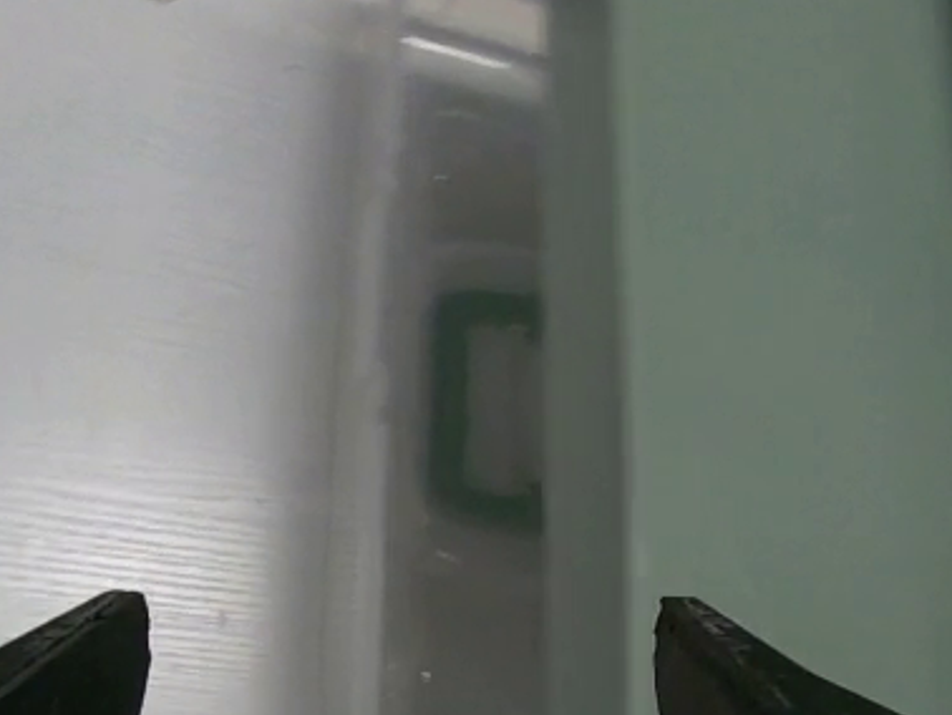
<question>Would lining up on the translucent lid seen at (452,522) mean heading right?</question>
<answer>yes</answer>
<question>Robot, how far forward along the gripper's axis is the translucent lid seen at (452,522) from your fingertips in centimeters?</question>
<answer>19.6</answer>
